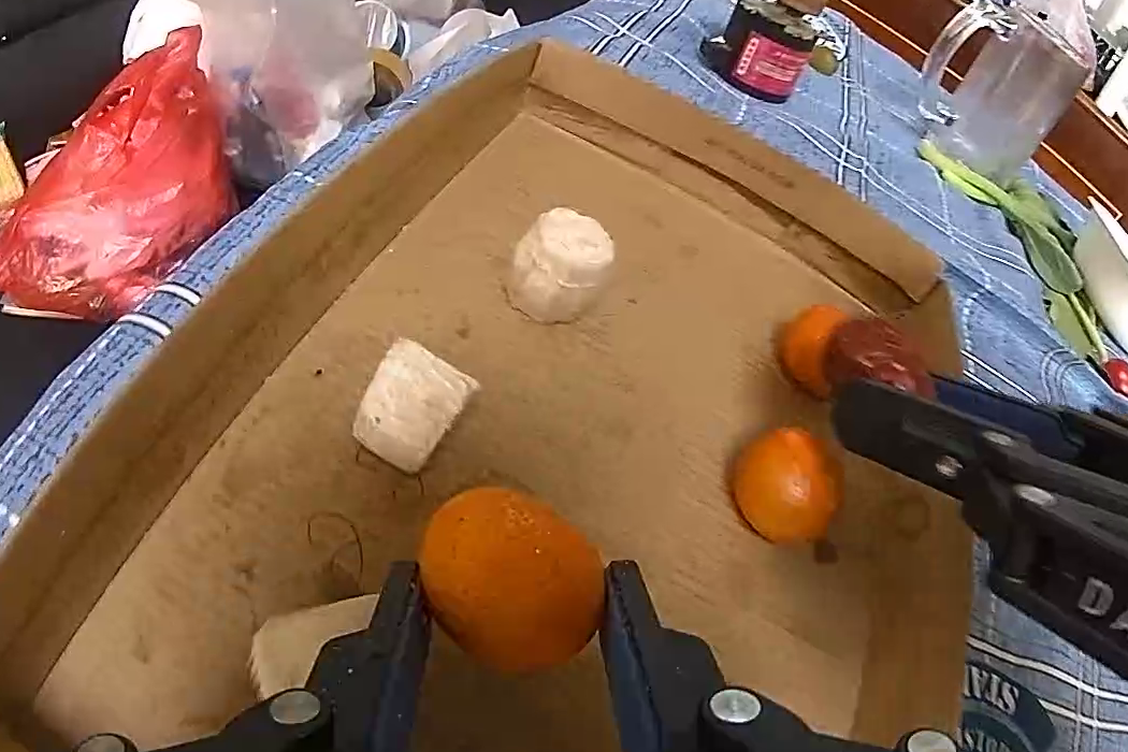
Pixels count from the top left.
If the image is read out row by row starting from the top, is the orange at 511,575 reached before the dark jar at 776,47?
Answer:
No.
Would cropping away the left half of this picture keep the dark jar at 776,47 in view?
Answer:
Yes.
If the image were rotated 180 degrees in its own plane, which side of the orange at 511,575 would the dark jar at 776,47 be on, right or left?
Answer:
Left.
If the gripper always grabs whichever remaining object is closest to the camera, would it grab the orange at 511,575 earlier than the dark jar at 776,47?
Answer:
Yes.
